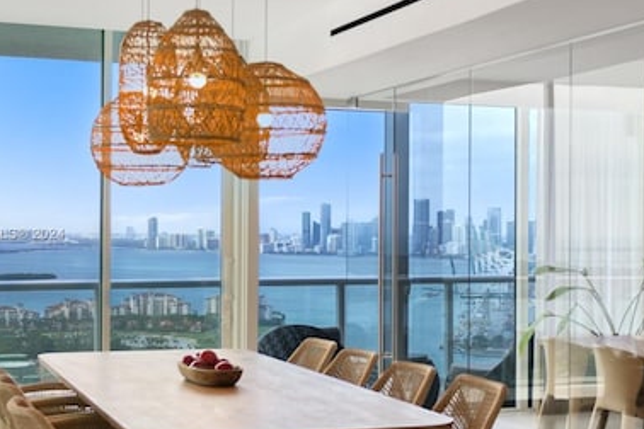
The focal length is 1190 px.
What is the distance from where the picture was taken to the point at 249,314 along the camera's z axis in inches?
357

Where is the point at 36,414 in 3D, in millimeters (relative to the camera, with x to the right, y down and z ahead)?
(-992, 697, 4183)

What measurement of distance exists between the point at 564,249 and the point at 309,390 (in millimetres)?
1769

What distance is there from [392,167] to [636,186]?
10.5 ft

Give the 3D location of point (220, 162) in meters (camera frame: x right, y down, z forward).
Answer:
(-0.52, -0.27, 6.21)

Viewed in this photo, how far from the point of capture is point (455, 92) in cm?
757

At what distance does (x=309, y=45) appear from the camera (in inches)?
314

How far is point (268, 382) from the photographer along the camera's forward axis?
5.58 metres

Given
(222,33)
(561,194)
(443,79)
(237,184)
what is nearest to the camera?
(222,33)

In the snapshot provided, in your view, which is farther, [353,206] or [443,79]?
[353,206]

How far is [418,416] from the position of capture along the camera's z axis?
4.50 m

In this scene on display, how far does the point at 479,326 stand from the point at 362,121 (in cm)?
237

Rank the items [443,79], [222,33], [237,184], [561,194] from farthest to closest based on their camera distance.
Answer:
[237,184], [443,79], [561,194], [222,33]

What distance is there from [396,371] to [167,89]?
1689 mm

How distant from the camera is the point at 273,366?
6.22 metres

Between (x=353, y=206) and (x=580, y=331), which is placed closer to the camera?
(x=580, y=331)

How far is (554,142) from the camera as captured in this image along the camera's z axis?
6.32 meters

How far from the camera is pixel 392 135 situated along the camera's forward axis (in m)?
8.62

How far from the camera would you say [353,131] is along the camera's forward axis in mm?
9170

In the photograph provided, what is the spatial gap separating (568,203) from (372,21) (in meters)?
1.61

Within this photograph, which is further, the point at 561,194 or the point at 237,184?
the point at 237,184

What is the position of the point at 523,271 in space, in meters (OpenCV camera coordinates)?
(1.15, 0.32, 6.69)

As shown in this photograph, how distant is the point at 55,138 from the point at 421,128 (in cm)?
267
